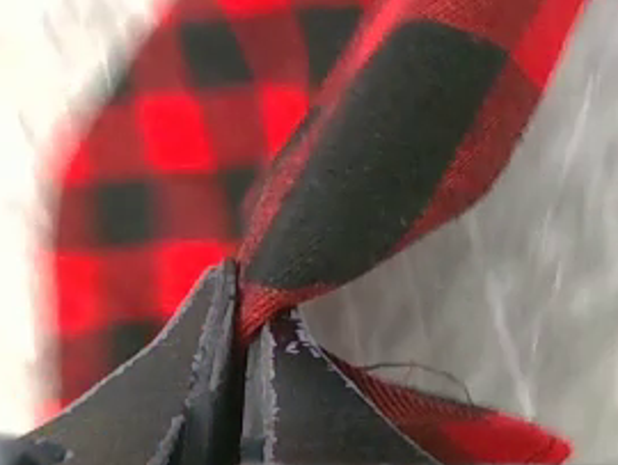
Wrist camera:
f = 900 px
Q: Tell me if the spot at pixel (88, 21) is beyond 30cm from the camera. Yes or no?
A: yes
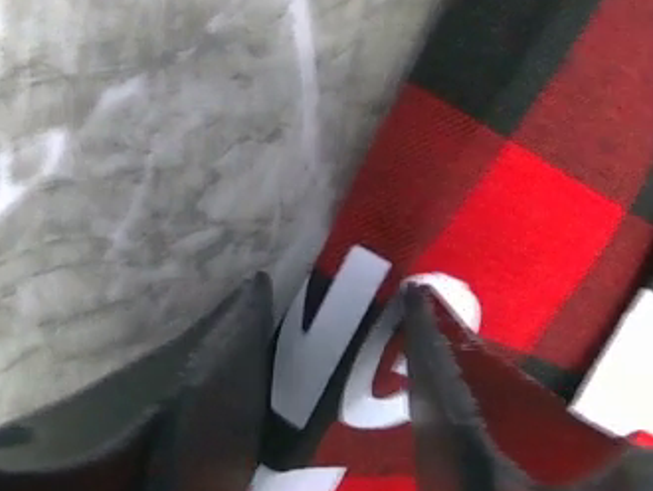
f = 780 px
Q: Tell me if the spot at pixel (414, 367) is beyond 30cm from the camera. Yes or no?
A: no
